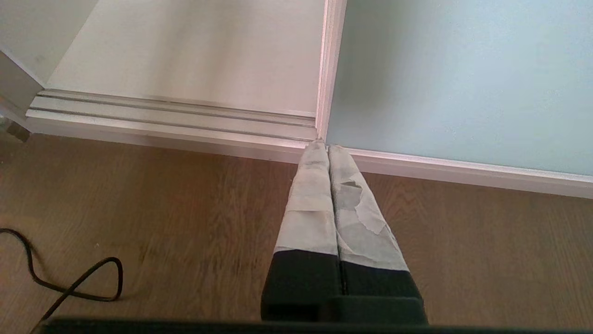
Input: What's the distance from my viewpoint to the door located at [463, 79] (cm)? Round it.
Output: ~46 cm
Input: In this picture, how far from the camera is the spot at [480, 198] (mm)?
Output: ~722 mm
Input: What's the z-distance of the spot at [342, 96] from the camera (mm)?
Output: ~527 mm
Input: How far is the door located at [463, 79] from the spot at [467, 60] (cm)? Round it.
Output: ~4 cm
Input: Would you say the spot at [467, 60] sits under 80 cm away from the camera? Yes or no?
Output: yes
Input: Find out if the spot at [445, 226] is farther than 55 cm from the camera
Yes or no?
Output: yes
